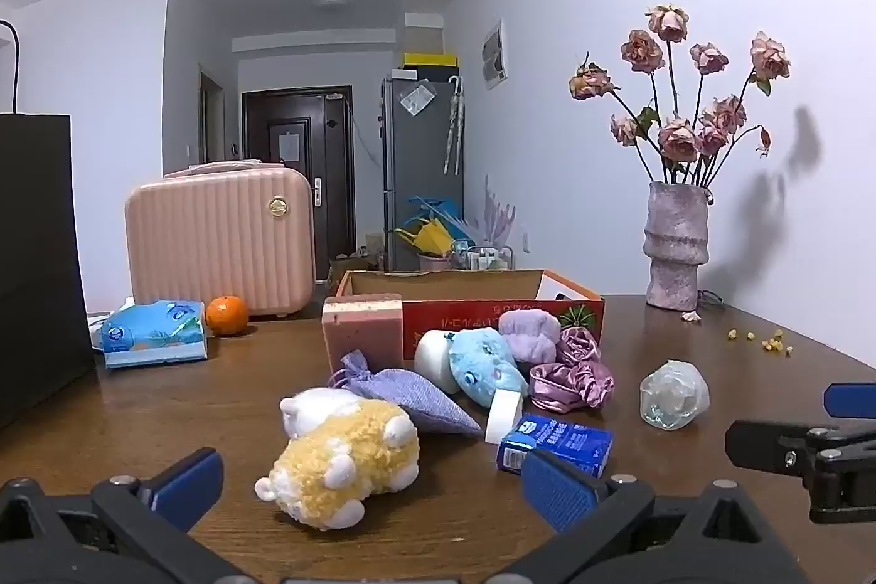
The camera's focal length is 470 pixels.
Question: If this were one lens of a stereo pair, which would show the larger disparity between left and right images: the yellow-and-white plush seen at x=361, y=453 or the pink sponge block seen at x=368, y=322? Answer in JSON.
Answer: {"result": "the yellow-and-white plush"}

Question: If this image were mirrored top-to-bottom, would the blue tissue pack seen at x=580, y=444 then be to the right or left of the yellow-and-white plush seen at x=361, y=453? Answer in JSON.
Answer: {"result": "right"}

Question: If you pull the blue tissue pack toward the centre of the photo, on which side of it are you, right or left? Answer in JSON.
Answer: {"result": "left"}

Question: If the photo is trimmed a little at a time from the bottom, which of the blue tissue pack or the pink sponge block seen at x=368, y=322 gets cut off first? Answer in JSON.
Answer: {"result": "the blue tissue pack"}

